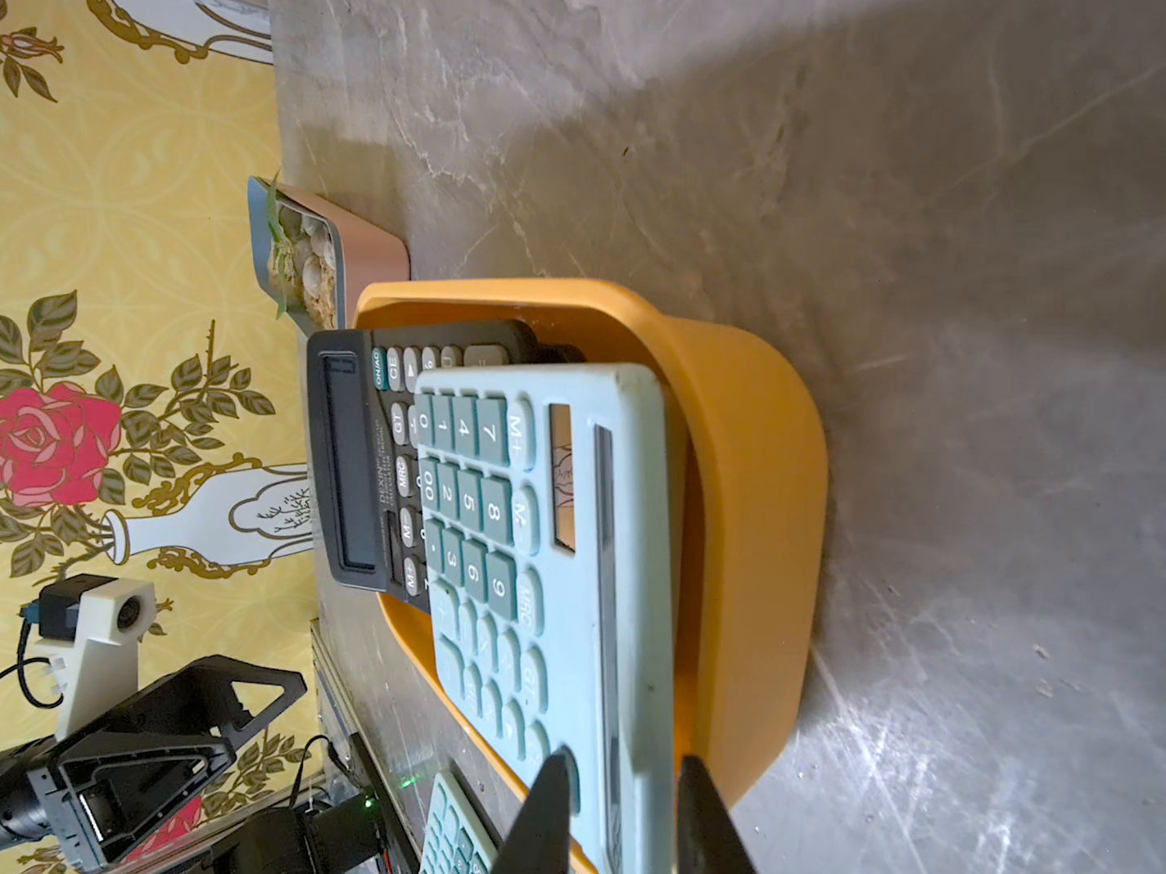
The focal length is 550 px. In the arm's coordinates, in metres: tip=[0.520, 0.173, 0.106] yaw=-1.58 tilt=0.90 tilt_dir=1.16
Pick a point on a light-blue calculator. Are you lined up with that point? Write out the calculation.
Light-blue calculator: pixel (542, 441)
Where the gripper would land if lowered vertically: (666, 751)
Offset right in the image ≈ -0.045 m
Offset up in the image ≈ 0.051 m
Image right, in the arm's axes = (cos(yaw), sin(yaw)) = (cos(-1.58), sin(-1.58)) = (-0.009, -1.000)
Image up, in the arm's axes = (-sin(yaw), cos(yaw)) = (1.000, -0.009)
Move = offset right · image right + offset up · image up = -0.045 · (-0.009, -1.000) + 0.051 · (1.000, -0.009) = (0.051, 0.045) m
Target = tip + move = (0.520, 0.173) + (0.051, 0.045) = (0.571, 0.218) m
Length of the move = √(0.051² + 0.045²) = 0.068 m
Lined up (within 0.02 m)? 0.068 ≥ 0.02, so no
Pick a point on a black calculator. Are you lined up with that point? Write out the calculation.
Black calculator: pixel (362, 367)
Where the gripper would land if lowered vertically: (666, 751)
Offset right in the image ≈ -0.206 m
Offset up in the image ≈ 0.069 m
Image right, in the arm's axes = (cos(yaw), sin(yaw)) = (cos(-1.58), sin(-1.58)) = (-0.009, -1.000)
Image up, in the arm's axes = (-sin(yaw), cos(yaw)) = (1.000, -0.009)
Move = offset right · image right + offset up · image up = -0.206 · (-0.009, -1.000) + 0.069 · (1.000, -0.009) = (0.071, 0.205) m
Target = tip + move = (0.520, 0.173) + (0.071, 0.205) = (0.591, 0.378) m
Length of the move = √(0.071² + 0.205²) = 0.217 m
Lined up (within 0.02 m)? 0.217 ≥ 0.02, so no
